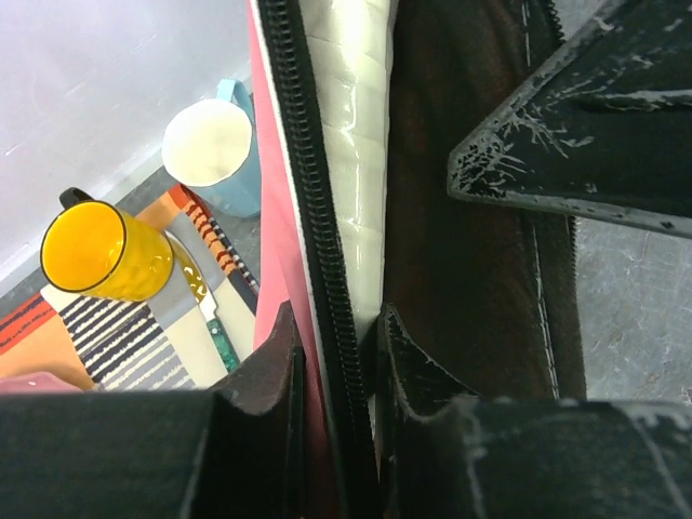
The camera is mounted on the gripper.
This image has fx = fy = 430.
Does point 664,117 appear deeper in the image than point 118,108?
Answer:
no
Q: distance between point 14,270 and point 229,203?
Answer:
approx. 31.0 cm
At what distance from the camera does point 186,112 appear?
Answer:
approx. 36.9 cm
